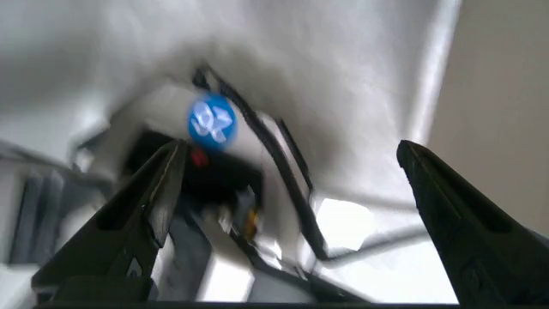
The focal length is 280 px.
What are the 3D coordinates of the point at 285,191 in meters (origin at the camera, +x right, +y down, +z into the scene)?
(0.021, 0.070, 0.521)

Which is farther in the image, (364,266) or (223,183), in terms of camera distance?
(364,266)

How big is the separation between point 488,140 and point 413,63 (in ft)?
0.865

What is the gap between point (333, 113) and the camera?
73.1 cm

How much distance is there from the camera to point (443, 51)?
672 mm

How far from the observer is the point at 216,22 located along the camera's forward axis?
2.450 ft

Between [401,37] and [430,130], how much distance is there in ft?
0.789

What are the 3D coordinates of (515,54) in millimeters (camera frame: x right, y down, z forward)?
(568, -234, 649)

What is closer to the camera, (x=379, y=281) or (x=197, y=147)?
(x=197, y=147)

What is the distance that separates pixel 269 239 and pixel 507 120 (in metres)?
0.640

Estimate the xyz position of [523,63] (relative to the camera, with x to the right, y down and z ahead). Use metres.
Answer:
(0.587, -0.212, 0.650)

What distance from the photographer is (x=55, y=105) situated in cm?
74.4

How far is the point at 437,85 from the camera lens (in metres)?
0.685

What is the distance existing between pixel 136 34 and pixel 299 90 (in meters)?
0.492

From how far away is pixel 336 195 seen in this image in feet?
2.494

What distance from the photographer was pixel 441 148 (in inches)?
27.27

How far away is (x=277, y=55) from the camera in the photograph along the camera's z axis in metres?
0.734

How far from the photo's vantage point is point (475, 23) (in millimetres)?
653

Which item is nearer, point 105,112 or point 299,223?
point 299,223

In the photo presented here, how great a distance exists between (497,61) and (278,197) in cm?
61.9

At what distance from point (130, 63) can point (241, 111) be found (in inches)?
19.52
